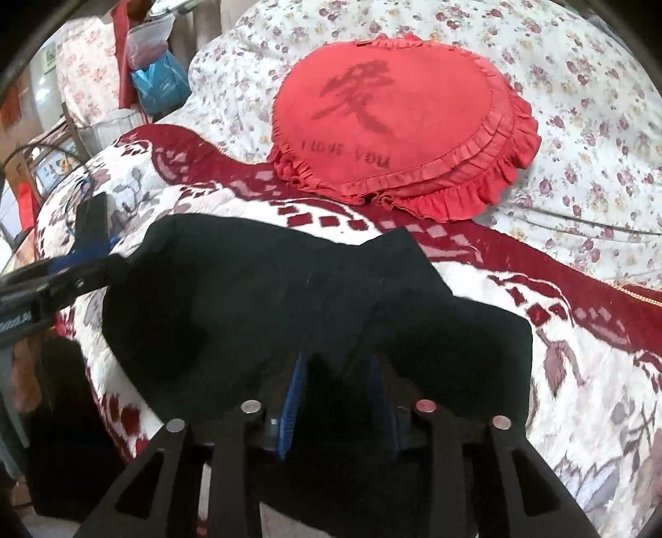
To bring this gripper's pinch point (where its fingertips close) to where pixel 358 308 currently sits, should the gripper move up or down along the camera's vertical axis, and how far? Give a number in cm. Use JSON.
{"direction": "up", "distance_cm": 2.7}

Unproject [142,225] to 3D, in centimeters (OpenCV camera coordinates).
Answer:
(-30.8, -11.1, 31.8)

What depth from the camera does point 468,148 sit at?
239 mm

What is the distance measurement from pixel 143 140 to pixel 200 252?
0.485 metres

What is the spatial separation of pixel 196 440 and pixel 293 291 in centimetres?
13.7

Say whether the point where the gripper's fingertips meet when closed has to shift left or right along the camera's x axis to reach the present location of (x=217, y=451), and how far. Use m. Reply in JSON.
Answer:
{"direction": "left", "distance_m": 0.033}

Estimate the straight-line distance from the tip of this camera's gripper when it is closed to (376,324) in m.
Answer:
0.037

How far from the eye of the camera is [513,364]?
0.415ft

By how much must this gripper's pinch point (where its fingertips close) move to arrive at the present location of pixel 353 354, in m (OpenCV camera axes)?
(0.010, -0.003, 0.009)

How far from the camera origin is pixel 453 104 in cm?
22.4

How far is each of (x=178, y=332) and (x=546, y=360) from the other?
307 mm

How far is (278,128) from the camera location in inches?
13.40

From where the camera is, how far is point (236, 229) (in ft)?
0.756

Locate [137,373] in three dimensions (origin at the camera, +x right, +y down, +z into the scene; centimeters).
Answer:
(-15.7, 6.4, 15.3)

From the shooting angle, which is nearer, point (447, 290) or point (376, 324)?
point (376, 324)

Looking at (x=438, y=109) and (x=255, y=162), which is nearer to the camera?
(x=438, y=109)

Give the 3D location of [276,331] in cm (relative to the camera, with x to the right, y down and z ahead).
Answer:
(-3.9, 2.6, 17.0)

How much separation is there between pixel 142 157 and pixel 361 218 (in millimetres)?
478

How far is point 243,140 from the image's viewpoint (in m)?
0.485

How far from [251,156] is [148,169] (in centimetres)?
22.6

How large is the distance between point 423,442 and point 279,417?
0.150 ft

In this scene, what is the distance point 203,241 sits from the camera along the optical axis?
0.219 metres

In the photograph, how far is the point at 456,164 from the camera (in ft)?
0.840

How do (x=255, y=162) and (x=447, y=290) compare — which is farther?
(x=255, y=162)

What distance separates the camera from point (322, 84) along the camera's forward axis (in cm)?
27.9

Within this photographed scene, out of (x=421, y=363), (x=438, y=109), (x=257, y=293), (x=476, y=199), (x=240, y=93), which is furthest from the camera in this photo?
(x=240, y=93)

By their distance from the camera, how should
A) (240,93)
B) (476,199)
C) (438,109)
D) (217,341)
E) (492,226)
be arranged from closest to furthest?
(217,341) → (438,109) → (476,199) → (492,226) → (240,93)
